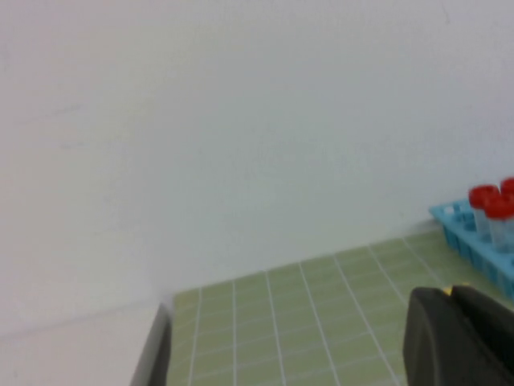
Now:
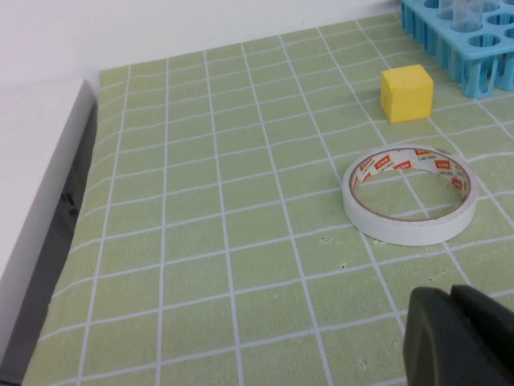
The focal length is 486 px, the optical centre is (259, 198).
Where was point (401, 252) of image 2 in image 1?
out of view
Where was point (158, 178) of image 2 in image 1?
out of view
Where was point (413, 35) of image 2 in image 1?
[458, 252]
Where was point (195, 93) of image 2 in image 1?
[260, 314]
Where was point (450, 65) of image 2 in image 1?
[499, 282]
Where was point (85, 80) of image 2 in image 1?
[161, 304]
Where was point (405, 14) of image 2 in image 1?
[448, 234]
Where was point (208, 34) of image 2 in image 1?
[269, 257]
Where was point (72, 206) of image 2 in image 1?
out of view
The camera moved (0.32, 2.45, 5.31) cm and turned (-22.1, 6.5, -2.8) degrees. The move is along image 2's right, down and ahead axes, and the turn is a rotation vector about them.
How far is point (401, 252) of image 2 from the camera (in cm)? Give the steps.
Same point in image 1: out of view, so can't triangulate
Estimated depth ≈ 33.5 cm
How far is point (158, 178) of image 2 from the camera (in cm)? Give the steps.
Same point in image 1: out of view, so can't triangulate
Estimated depth ≈ 45.0 cm
